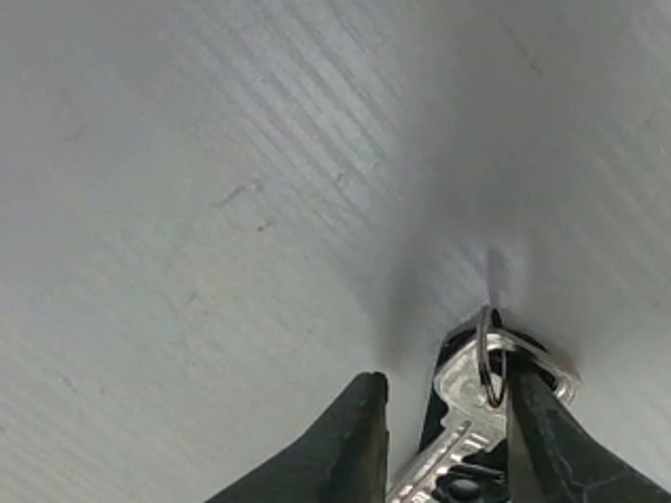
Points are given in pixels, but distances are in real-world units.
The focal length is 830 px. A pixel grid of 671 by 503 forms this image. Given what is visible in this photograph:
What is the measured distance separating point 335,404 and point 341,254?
0.094 feet

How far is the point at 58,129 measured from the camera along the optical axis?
0.467 feet

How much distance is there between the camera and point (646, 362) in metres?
0.140

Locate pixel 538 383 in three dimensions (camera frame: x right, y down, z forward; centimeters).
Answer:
(3.3, 2.2, 13.2)

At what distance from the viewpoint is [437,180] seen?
131 millimetres

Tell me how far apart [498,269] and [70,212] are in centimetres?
7.4

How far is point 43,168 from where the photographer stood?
0.147 metres

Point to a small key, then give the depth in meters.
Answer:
(434, 461), 0.157 meters

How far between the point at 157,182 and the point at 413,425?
0.066m

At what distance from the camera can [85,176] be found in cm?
14.6

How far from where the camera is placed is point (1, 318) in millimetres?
169

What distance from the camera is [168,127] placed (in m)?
0.137

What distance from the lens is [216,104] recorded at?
0.133 m

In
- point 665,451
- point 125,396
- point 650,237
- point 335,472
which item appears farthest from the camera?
point 125,396

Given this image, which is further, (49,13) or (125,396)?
(125,396)

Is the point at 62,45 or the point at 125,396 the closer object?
the point at 62,45

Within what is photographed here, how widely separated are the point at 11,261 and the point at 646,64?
0.116 metres

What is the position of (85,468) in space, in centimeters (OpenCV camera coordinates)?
(-5.5, 4.8, 18.9)
